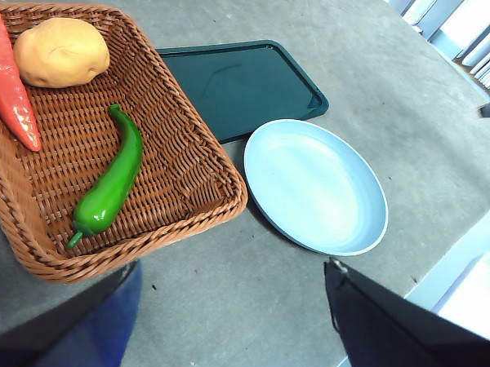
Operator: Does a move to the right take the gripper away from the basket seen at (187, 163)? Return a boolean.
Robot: True
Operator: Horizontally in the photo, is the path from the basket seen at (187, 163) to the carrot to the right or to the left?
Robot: Left
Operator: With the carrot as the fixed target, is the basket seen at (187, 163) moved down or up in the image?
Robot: Up
